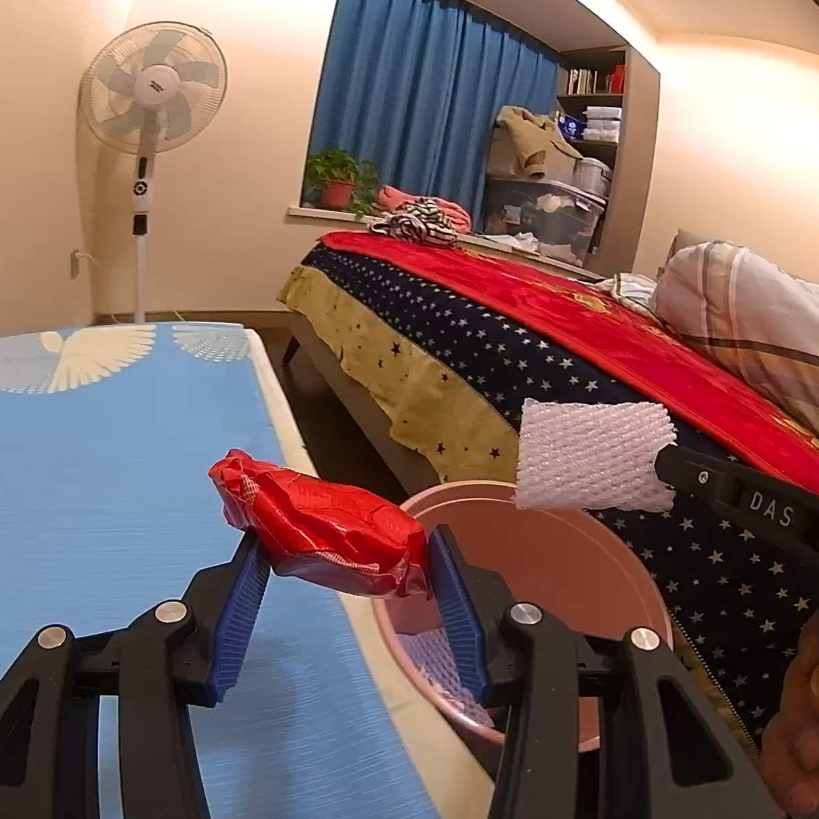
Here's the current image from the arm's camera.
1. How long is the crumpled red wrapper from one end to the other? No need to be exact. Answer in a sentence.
The longest visible dimension of the crumpled red wrapper is 6 cm.
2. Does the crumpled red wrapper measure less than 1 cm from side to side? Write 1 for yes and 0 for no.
0
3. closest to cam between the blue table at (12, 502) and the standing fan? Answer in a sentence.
Of the standing fan and the blue table, the one nearer the lens is the blue table.
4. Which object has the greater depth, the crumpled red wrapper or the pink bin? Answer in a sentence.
Between the crumpled red wrapper and the pink bin, the one lying at greater depth is the pink bin.
